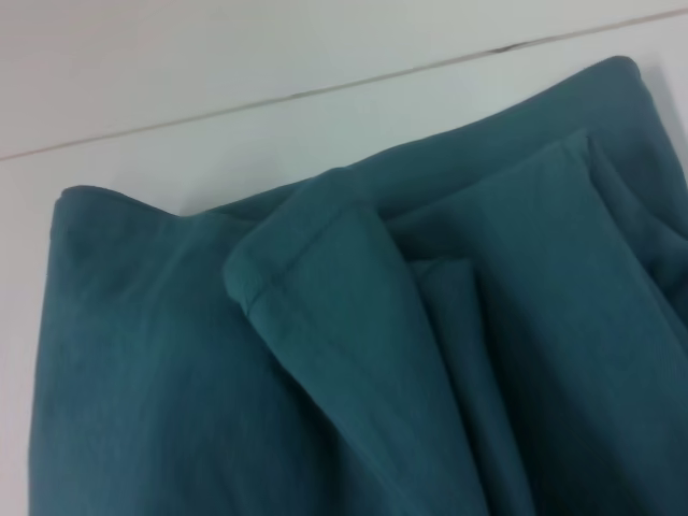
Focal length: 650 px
From this vantage point, how far off is the point at (665,79)? Tell me briefly.
I'd say 0.251 m.
Are the camera and the point at (77,216) separated by more than 0.6 m?
nope
How far does the point at (77,216) sit from the point at (665,79)? Tell me briefly.
0.237 m
Is the point at (97,209) at a shallower depth than the point at (584,330)?
nope
How much further from the camera does the point at (240,197) appear to be than the point at (434,174)? Tell me briefly.
Roughly 0.054 m farther from the camera.
Quick one: depth of the point at (482,208)? Tell me briefly.
The depth is 0.236 m.
